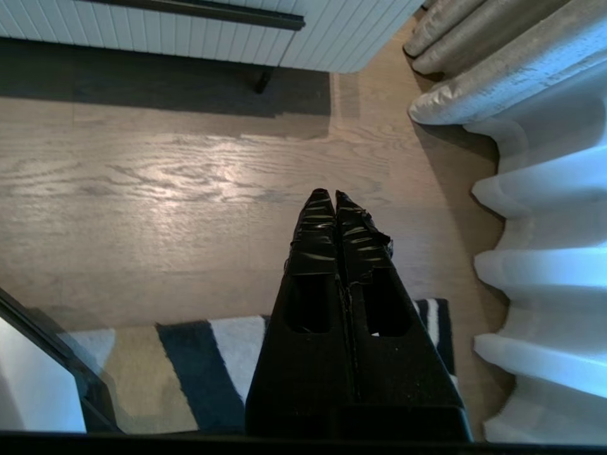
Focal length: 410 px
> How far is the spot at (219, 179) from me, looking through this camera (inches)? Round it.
30 inches
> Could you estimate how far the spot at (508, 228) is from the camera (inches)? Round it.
37 inches
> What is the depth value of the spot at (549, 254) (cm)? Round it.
75 centimeters
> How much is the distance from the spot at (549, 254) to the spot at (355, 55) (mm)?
504 millimeters
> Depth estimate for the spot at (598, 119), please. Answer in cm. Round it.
73 centimeters
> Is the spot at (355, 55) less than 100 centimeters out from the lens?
yes
